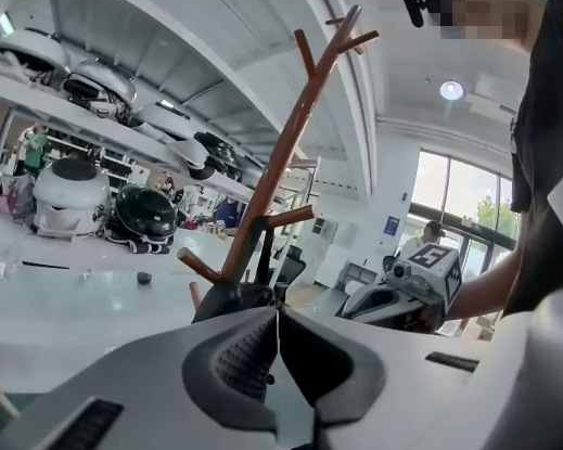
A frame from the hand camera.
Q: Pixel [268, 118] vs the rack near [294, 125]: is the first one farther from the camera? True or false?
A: True
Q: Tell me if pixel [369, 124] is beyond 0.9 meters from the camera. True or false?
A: True
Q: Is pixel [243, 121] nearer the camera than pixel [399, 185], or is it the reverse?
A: Pixel [243, 121]
